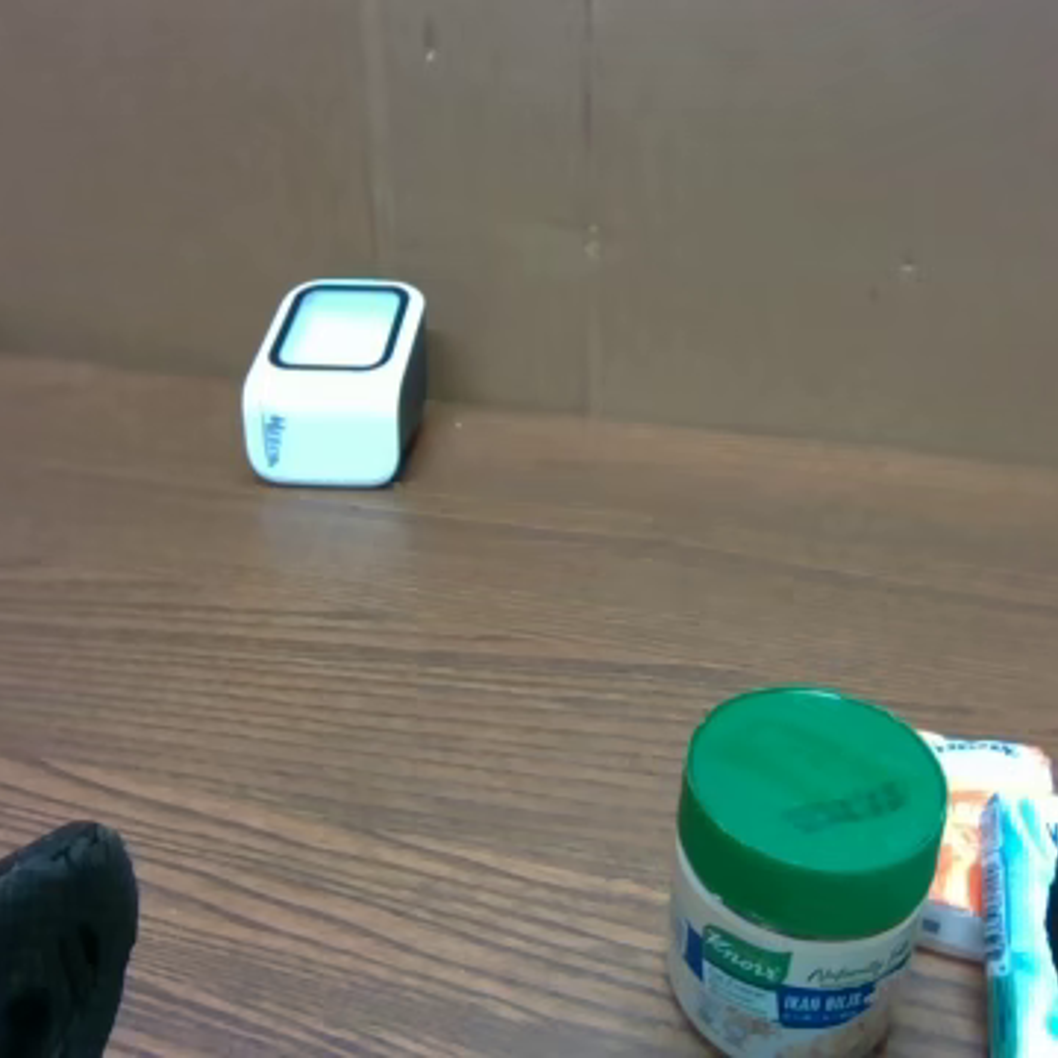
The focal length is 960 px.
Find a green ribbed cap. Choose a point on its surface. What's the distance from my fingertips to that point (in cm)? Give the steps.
Where the fingertips would meet: pixel (595, 875), depth ≈ 9.5 cm
Green ribbed cap: pixel (812, 806), depth ≈ 22.7 cm
Ahead = object depth − fingertip depth = 22.7 − 9.5 = 13.2 cm
Right of the fingertips ≈ 5.2 cm
Down from the fingertips ≈ 3.2 cm
Distance = √(ahead² + right² + down²) = √(13.2² + 5.2² + 3.2²) = 14.5 cm
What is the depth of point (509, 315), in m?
0.633
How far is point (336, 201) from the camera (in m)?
0.632
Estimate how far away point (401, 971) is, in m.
0.280
